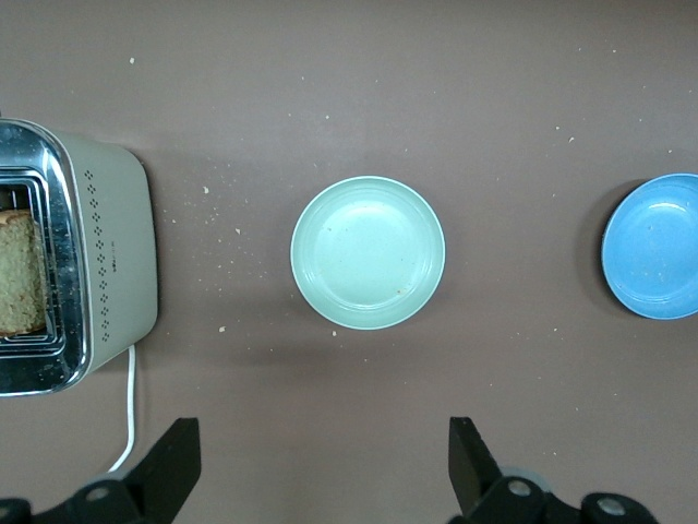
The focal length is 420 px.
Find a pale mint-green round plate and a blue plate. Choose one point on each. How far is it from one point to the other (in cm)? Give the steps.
Pale mint-green round plate: at (366, 245), depth ~ 56.0 cm
Blue plate: at (650, 239), depth ~ 57.5 cm
Gap in the image plane ~ 39.0 cm
Depth gap = 57.5 - 56.0 = 1.5 cm
Straight-line distance = sqrt(gap in the image plane**2 + depth gap**2) = sqrt(39.0**2 + 1.5**2) = 39.0 cm
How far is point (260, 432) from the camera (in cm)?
59.4
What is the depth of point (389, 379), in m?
0.59
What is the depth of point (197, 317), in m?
0.57
